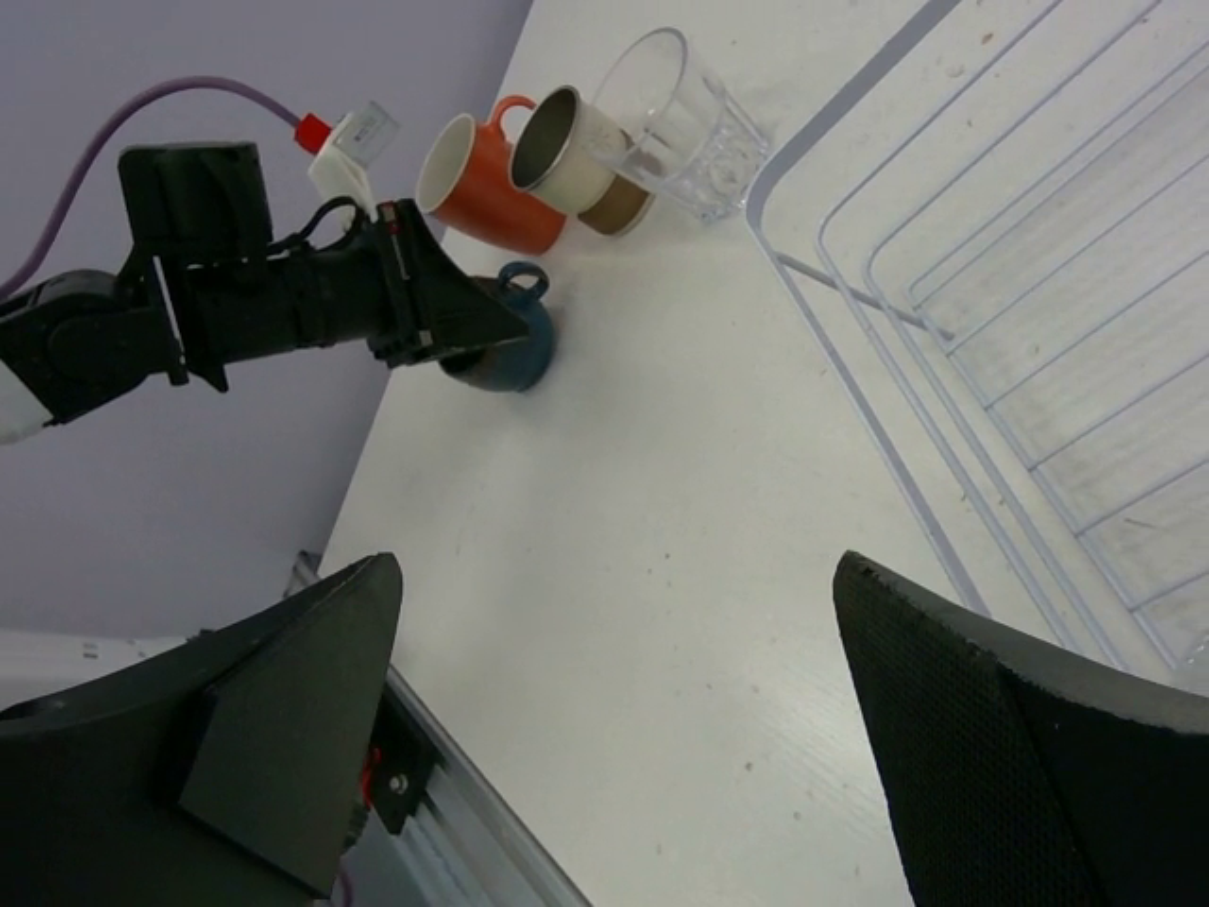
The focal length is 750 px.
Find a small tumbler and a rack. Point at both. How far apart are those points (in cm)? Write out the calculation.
Small tumbler: at (699, 150), depth: about 42.2 cm
Rack: at (1005, 218), depth: about 33.0 cm
Gap across the image: about 14.5 cm
Depth gap = 42.2 - 33.0 = 9.2 cm
Distance = sqrt(gap across the image^2 + depth gap^2) = sqrt(14.5^2 + 9.2^2) = 17.2 cm
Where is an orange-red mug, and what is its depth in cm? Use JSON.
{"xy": [463, 188], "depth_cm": 54.8}
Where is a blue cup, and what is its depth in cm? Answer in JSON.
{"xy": [510, 367], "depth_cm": 55.2}
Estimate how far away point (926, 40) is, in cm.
38.9
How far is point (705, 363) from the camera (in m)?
0.445
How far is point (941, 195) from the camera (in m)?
0.358
